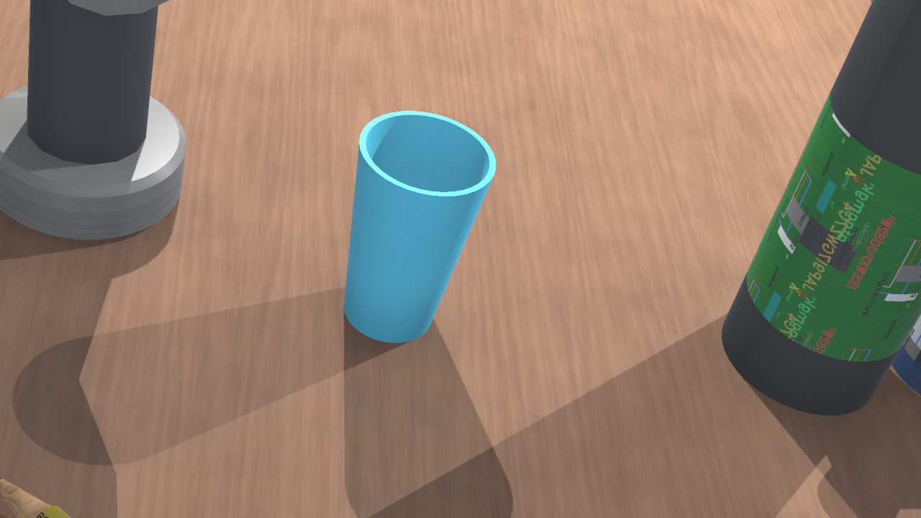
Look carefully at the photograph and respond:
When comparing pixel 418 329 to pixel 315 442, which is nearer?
pixel 315 442

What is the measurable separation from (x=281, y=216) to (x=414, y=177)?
0.320ft

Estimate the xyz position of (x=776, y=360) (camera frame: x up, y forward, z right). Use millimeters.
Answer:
(-52, 720, 162)

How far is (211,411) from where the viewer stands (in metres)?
0.642

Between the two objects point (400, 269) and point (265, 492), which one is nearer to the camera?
point (265, 492)

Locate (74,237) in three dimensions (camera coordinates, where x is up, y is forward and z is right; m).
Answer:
(0.011, 0.703, -0.193)

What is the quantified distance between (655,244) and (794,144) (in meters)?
0.174

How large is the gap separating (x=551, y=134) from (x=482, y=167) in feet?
0.706

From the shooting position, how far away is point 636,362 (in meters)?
0.731

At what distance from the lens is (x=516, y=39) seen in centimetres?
95.5

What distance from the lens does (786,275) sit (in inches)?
27.51

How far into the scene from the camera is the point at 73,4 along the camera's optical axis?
2.039 ft

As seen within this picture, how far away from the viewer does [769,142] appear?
3.038 feet

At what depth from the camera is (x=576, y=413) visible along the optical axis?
2.273ft

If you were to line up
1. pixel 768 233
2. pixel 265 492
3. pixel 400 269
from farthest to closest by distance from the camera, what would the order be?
pixel 768 233
pixel 400 269
pixel 265 492

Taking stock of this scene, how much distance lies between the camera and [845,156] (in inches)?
25.67

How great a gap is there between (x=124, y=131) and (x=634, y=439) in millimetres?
295

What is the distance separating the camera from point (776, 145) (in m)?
0.924

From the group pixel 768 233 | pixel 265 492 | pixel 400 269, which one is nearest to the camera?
pixel 265 492

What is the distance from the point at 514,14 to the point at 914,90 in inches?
16.20

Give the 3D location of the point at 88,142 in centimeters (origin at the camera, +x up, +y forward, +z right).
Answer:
(5.8, 69.2, -18.3)

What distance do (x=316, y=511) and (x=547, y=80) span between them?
40.4 cm
